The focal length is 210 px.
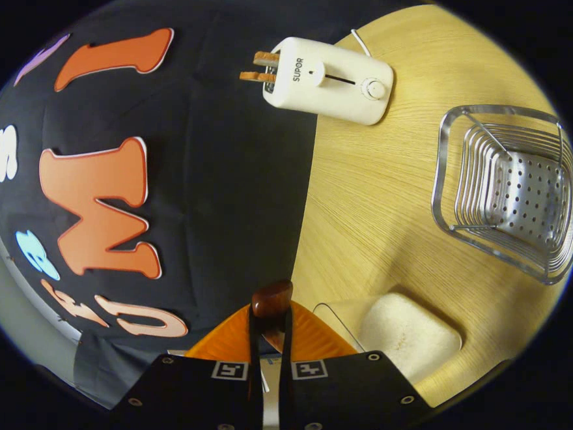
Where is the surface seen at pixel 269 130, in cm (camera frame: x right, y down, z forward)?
(-3.5, -21.4, 43.1)

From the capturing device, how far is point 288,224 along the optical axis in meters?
0.556

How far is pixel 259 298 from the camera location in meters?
0.110

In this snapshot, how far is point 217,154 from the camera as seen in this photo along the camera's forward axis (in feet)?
1.329

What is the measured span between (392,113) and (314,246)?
37.8cm

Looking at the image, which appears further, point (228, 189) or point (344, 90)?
point (228, 189)

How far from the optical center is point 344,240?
0.388 meters

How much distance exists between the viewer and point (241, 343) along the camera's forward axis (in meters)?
0.083

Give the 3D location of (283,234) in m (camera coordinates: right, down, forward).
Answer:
(-0.007, 0.061, 0.560)

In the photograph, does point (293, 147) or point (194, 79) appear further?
point (293, 147)

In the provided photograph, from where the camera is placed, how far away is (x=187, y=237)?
1.454 ft

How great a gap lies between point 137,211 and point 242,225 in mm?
254

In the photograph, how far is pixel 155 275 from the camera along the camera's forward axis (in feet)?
1.463

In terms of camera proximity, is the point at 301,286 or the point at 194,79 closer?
the point at 194,79

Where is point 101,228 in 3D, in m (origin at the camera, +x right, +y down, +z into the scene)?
(-0.434, 0.037, 0.347)

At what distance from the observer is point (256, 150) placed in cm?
43.8

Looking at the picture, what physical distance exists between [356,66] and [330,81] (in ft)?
0.171

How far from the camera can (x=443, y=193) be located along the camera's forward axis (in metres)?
0.190

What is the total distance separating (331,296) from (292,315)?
0.337 metres

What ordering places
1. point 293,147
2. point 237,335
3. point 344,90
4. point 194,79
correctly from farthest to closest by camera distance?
1. point 293,147
2. point 194,79
3. point 344,90
4. point 237,335

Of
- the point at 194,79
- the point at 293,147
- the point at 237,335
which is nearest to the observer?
the point at 237,335

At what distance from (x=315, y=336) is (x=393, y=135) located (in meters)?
0.297

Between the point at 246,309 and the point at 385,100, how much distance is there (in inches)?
13.08
